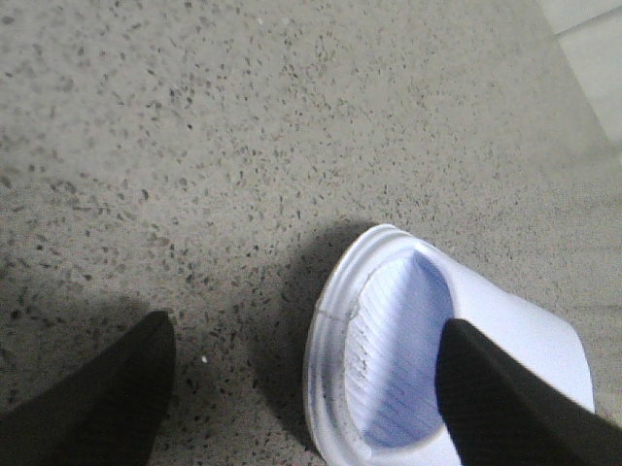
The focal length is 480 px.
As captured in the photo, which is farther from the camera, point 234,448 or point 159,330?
point 234,448

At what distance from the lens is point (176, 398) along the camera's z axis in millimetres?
137

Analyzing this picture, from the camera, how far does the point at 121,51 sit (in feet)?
0.465

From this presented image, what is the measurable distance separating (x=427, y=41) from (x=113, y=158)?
20.1cm

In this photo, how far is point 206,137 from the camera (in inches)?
6.22

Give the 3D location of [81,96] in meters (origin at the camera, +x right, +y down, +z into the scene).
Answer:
(-0.063, -0.032, 0.131)

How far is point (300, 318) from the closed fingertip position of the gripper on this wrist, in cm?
6.0

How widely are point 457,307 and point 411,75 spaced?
133 mm

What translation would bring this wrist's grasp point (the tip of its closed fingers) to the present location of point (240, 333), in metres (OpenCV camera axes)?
(-0.023, 0.006, 0.040)

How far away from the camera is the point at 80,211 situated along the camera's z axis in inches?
4.98

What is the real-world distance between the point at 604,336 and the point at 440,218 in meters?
0.265

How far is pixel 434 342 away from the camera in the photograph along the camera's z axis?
7.16 inches

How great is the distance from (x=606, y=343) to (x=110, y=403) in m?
0.453

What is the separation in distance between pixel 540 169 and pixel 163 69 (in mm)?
310

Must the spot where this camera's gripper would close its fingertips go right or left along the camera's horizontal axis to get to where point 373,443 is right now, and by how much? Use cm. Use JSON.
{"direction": "right", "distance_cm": 2.0}

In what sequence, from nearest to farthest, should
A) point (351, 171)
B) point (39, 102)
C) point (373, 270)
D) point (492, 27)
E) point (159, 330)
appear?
point (159, 330) < point (39, 102) < point (373, 270) < point (351, 171) < point (492, 27)

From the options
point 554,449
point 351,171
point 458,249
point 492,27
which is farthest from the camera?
point 492,27

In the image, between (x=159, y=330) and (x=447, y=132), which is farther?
(x=447, y=132)

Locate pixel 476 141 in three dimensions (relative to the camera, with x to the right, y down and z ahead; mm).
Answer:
(102, -45, 299)

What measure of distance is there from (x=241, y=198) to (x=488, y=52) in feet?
0.804

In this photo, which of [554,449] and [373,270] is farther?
[373,270]

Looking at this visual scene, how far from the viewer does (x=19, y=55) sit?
4.81 inches

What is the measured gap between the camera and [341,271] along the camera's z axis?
0.519ft

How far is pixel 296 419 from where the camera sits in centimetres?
16.7

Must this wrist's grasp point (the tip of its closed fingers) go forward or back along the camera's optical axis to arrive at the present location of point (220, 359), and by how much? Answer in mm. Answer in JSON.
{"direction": "forward", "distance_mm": 33}

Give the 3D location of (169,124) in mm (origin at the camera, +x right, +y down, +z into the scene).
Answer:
(-44, -28, 149)

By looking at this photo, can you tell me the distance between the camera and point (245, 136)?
0.556ft
